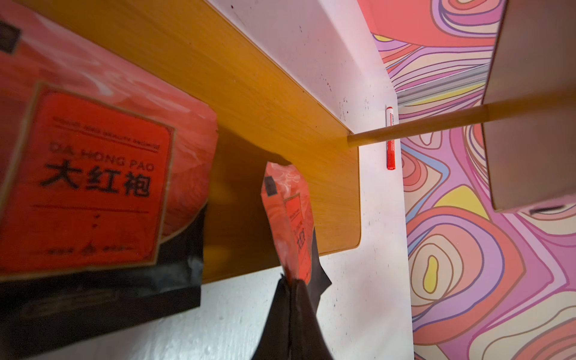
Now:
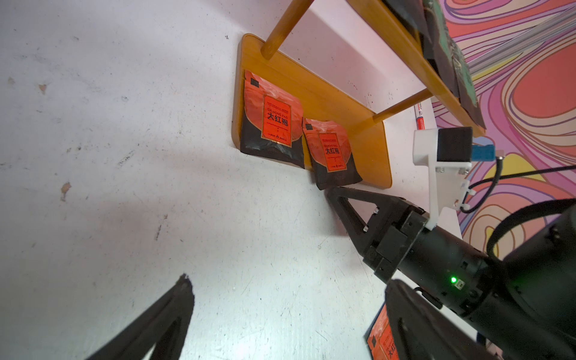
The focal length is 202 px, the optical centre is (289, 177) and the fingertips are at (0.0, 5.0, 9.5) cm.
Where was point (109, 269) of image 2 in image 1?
out of view
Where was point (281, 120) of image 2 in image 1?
[121, 183]
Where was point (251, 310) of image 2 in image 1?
out of view
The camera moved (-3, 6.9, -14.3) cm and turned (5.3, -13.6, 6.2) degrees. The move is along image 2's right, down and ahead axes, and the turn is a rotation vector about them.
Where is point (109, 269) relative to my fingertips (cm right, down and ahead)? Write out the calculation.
Same point in image 1: out of view, so can't triangulate
Depth by eye ≈ 12.6 cm
Right of the camera ≈ -11.2 cm
Down from the camera ≈ 5.4 cm
From the fingertips = (right, down, depth) - fingertips = (-11.2, 5.4, 12.6) - (0.0, 5.0, 9.5) = (-11.2, 0.4, 3.1) cm
Between the fingers? no
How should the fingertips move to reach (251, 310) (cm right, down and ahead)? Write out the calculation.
Same point in image 1: out of view, so can't triangulate
Depth by eye ≈ 17.2 cm
Right of the camera ≈ -3.2 cm
Down from the camera ≈ 10.7 cm
From the fingertips = (right, down, depth) - fingertips = (-3.2, 10.7, 17.2) - (0.0, 5.0, 9.5) = (-3.2, 5.7, 7.7) cm
Between the fingers? no
